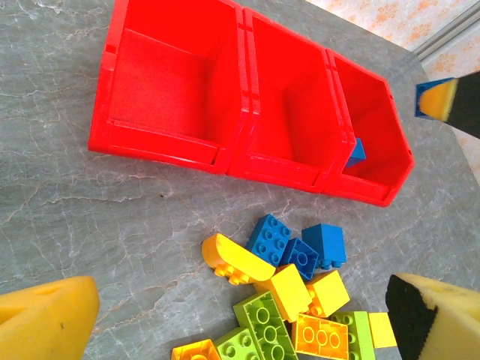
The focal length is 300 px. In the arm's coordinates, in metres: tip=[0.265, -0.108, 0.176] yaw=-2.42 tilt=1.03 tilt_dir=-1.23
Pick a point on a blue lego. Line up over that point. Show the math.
Blue lego: pixel (271, 235)
Spot straight below the gripper: (127, 313)
Gap right in the picture ≈ 0.120 m
Gap up in the picture ≈ 0.071 m
Picture right, in the arm's axes = (cos(yaw), sin(yaw)) = (cos(-2.42), sin(-2.42)) = (-0.751, -0.661)
Picture up, in the arm's axes = (-sin(yaw), cos(yaw)) = (0.661, -0.751)
Move = gap right * picture right + gap up * picture up = 0.120 * (-0.751, -0.661) + 0.071 * (0.661, -0.751) = (-0.043, -0.133) m
Target = tip + move = (0.265, -0.108) + (-0.043, -0.133) = (0.222, -0.241) m
Distance to move = sqrt((-0.043)^2 + (-0.133)^2) = 0.140 m
Lined up already (within 0.02 m)? 0.140 >= 0.02, so no
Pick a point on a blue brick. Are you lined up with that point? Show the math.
Blue brick: pixel (298, 254)
Spot straight below the gripper: (127, 313)
Gap right in the picture ≈ 0.154 m
Gap up in the picture ≈ 0.057 m
Picture right, in the arm's axes = (cos(yaw), sin(yaw)) = (cos(-2.42), sin(-2.42)) = (-0.751, -0.661)
Picture up, in the arm's axes = (-sin(yaw), cos(yaw)) = (0.661, -0.751)
Move = gap right * picture right + gap up * picture up = 0.154 * (-0.751, -0.661) + 0.057 * (0.661, -0.751) = (-0.078, -0.145) m
Target = tip + move = (0.265, -0.108) + (-0.078, -0.145) = (0.187, -0.253) m
Distance to move = sqrt((-0.078)^2 + (-0.145)^2) = 0.165 m
Lined up (within 0.02 m)? 0.165 >= 0.02, so no
